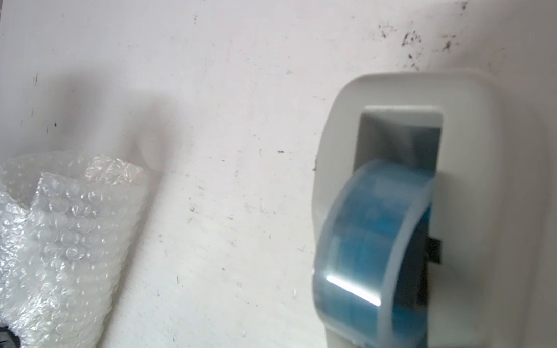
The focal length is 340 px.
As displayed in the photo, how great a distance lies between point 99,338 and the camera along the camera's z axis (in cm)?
28.7

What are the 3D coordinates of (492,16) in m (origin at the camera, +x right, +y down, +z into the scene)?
(0.076, -0.052, 0.112)

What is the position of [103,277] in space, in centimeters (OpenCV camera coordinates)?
(-11.3, 6.4, 25.1)

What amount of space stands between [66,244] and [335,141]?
7.69 inches

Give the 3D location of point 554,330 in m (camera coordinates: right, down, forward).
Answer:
(0.084, 0.044, 0.091)

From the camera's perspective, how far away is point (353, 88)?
0.094m

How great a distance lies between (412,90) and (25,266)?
24.1 cm

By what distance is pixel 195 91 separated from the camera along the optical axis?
0.235 m

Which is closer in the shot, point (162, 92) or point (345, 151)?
point (345, 151)

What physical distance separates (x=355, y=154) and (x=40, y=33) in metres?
0.521

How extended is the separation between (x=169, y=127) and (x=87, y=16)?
0.201m

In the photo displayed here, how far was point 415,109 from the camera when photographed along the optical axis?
0.079 metres

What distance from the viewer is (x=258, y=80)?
0.637 ft

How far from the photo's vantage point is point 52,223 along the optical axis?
218 millimetres

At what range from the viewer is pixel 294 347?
0.161 m

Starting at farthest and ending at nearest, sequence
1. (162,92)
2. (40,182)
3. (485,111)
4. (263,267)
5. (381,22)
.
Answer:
(162,92)
(40,182)
(263,267)
(381,22)
(485,111)

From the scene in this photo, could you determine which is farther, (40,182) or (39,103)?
(39,103)

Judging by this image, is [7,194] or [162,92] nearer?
[7,194]

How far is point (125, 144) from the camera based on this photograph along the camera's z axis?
295 millimetres

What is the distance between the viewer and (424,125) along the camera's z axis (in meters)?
0.079

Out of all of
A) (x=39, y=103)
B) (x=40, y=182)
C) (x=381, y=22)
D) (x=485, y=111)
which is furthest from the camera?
(x=39, y=103)

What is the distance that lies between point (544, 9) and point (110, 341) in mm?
327

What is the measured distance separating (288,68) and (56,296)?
7.76 inches
